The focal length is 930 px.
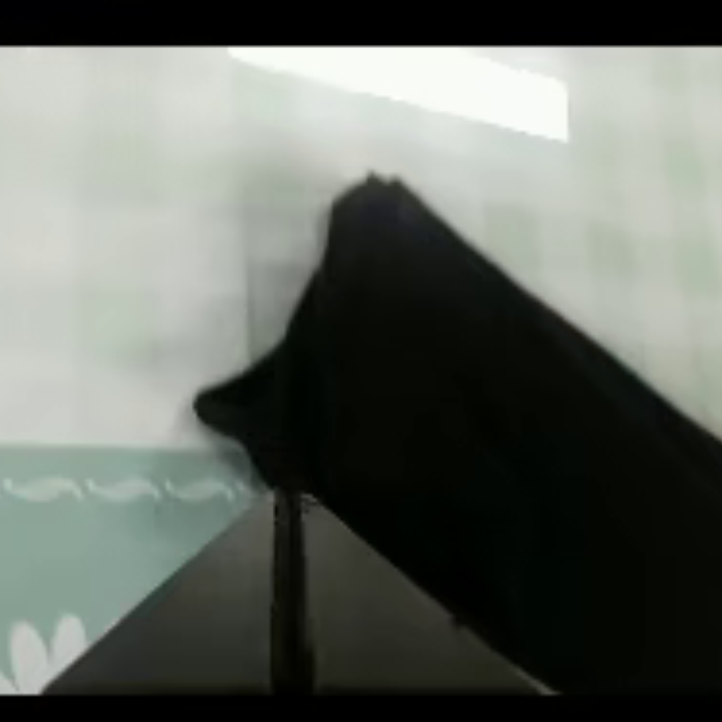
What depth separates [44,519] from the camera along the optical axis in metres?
0.374

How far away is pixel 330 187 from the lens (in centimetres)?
49.5

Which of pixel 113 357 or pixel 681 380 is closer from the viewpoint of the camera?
pixel 113 357

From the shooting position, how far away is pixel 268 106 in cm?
48.9

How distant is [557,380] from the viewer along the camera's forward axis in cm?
52.8

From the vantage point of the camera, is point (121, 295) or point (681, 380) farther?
point (681, 380)

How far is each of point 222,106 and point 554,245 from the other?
0.713ft

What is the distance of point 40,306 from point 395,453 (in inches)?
7.39

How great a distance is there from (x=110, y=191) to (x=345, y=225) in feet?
0.408

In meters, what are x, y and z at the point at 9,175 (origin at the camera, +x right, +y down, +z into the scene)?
(-0.156, -0.083, 0.407)

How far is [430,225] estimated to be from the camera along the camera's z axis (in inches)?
20.29

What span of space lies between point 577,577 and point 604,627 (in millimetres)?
32

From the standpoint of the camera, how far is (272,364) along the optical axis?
0.449 metres

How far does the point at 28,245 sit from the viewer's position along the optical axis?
0.403 m

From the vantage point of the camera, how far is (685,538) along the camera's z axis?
1.780ft

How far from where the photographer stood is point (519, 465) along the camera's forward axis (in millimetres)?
505

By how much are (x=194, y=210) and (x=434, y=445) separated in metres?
0.170

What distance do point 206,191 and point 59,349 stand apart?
113 millimetres

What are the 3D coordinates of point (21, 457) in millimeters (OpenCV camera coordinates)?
(-141, 40, 376)

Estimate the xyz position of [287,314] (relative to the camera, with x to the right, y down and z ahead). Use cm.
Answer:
(-3.6, -2.3, 46.1)
